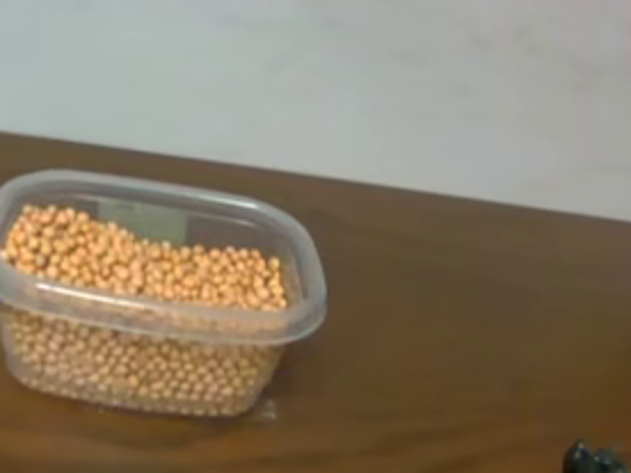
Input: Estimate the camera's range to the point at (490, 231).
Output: roughly 65.4 cm
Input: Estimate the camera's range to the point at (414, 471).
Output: roughly 36.1 cm
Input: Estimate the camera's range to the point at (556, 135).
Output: roughly 70.9 cm
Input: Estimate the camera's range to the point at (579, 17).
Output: roughly 65.9 cm
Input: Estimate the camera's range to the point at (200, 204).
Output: roughly 39.4 cm
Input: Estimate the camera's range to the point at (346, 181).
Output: roughly 67.3 cm
